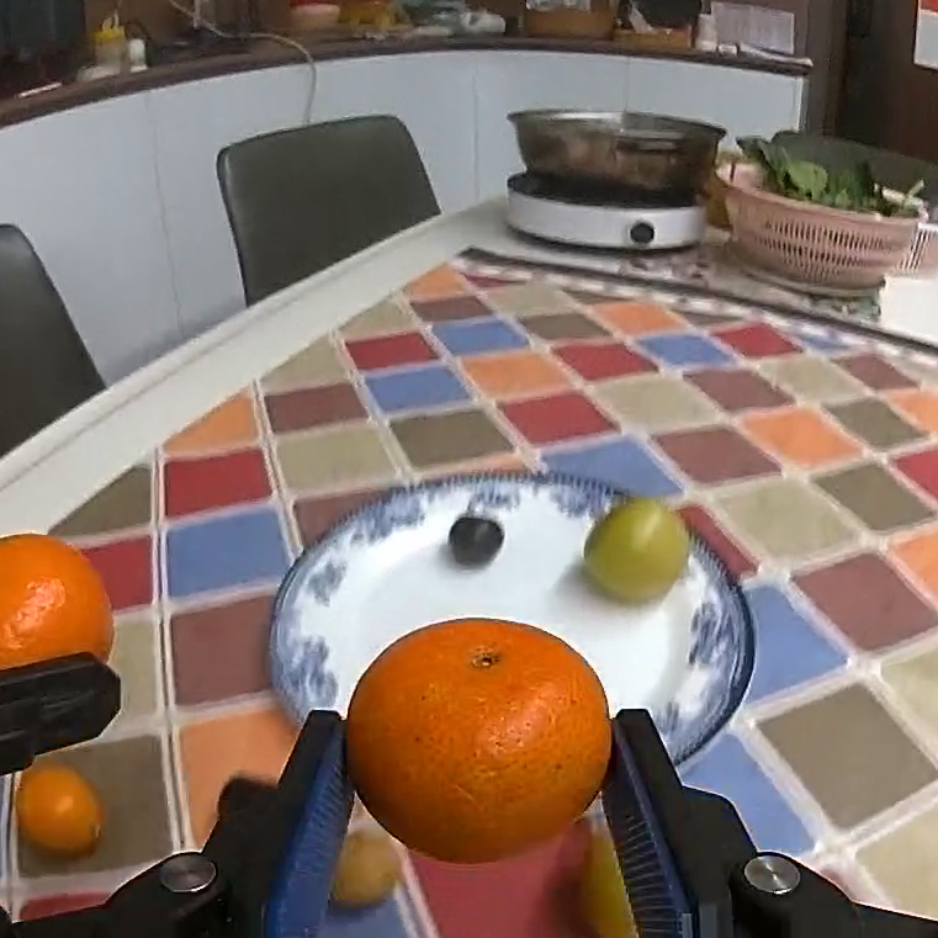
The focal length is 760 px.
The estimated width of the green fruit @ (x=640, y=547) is 5cm.
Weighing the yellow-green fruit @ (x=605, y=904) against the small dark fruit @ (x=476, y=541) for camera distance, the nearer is the yellow-green fruit.
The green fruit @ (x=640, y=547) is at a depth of 34cm.
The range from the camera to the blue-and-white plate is 37cm.
